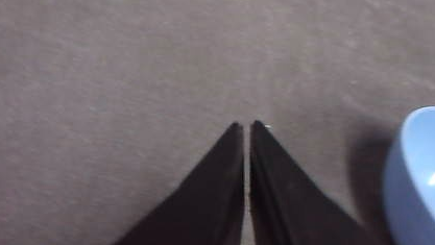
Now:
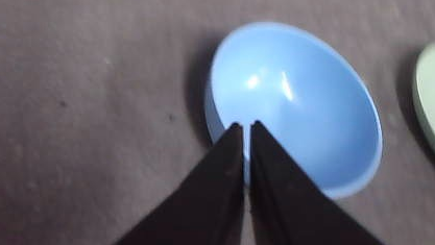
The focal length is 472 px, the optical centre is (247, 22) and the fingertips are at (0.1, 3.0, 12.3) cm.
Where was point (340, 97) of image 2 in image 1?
out of view
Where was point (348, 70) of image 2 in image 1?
out of view
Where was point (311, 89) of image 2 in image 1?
out of view
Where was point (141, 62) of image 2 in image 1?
[301, 134]
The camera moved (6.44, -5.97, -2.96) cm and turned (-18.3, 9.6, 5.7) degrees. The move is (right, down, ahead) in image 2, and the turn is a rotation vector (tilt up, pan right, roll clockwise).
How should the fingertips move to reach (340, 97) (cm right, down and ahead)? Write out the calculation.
Match in image 1: out of view, so can't triangulate
Depth by eye ≈ 37.8 cm
Right of the camera = (x - centre x) * depth / focal length = (340 - 247) * 37.8 / 472 = 7.4 cm
Down from the camera = (y - centre y) * depth / focal length = (97 - 22) * 37.8 / 472 = 6.0 cm
From the fingertips = (right, down, depth) - fingertips = (7.4, 6.0, 37.8) - (0.1, 3.0, 12.3) = (7.3, 3.0, 25.5) cm
Between the fingers? no
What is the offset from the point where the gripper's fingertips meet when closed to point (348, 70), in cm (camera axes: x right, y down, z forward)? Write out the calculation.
Match in image 1: out of view, so can't triangulate
Depth by eye ≈ 37.8 cm
Right of the camera = (x - centre x) * depth / focal length = (348 - 247) * 37.8 / 472 = 8.1 cm
Down from the camera = (y - centre y) * depth / focal length = (70 - 22) * 37.8 / 472 = 3.8 cm
From the fingertips = (right, down, depth) - fingertips = (8.1, 3.8, 37.8) - (0.1, 3.0, 12.3) = (8.0, 0.8, 25.5) cm
Between the fingers? no
